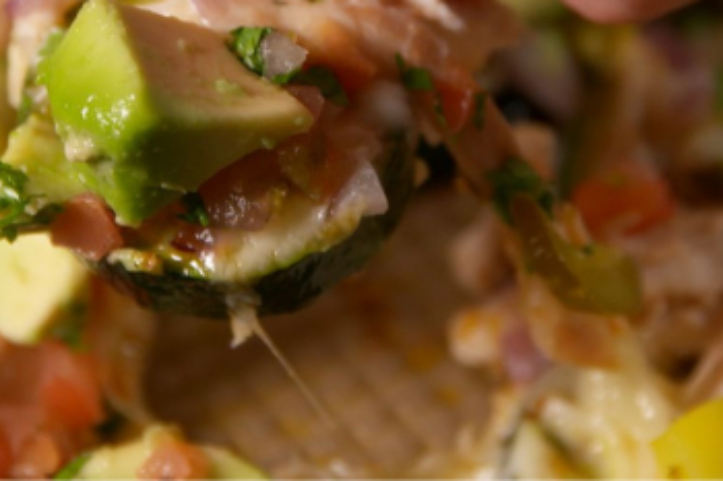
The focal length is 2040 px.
(1) Please tell me the depth of the zucchini slice located at (x=275, y=269) as seen from the camera. Roughly is fine. Reply in plain English.
Solution: That's 22 cm.
(2) In this image, which is closer: the diced avocado located at (x=158, y=104) or the surface at (x=540, y=203)? Reply in plain English.
Solution: The diced avocado located at (x=158, y=104), by the look of it.
(3) How much distance separates the camera from the surface at (x=271, y=242)? Roughly is fine. Reply in plain English.
Solution: 22 cm.
(4) Depth reading at the surface at (x=257, y=126)? Roughly is fine. Reply in plain English.
Solution: 21 cm.
(5) What's the range from the camera to the surface at (x=172, y=153)? Roughly is fine. Reply in plain English.
Solution: Approximately 21 cm.
